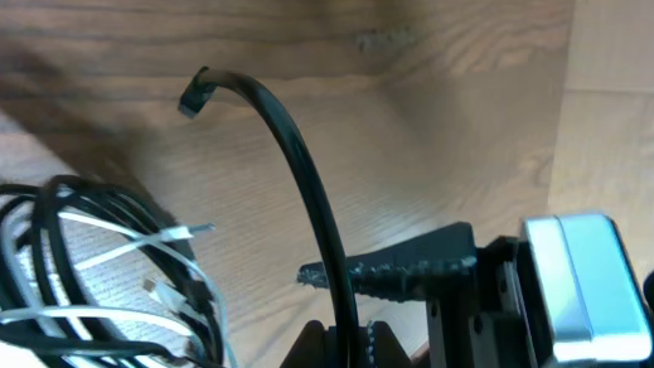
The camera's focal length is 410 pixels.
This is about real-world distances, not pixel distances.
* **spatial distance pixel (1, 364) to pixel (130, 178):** 0.121 meters.
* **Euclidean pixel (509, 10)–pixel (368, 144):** 0.307 meters.
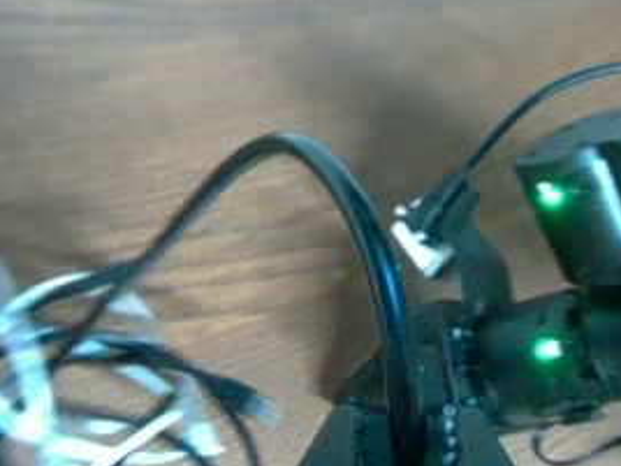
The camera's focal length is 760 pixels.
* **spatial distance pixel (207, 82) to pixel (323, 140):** 0.085 meters.
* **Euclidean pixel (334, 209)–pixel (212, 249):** 0.086 meters.
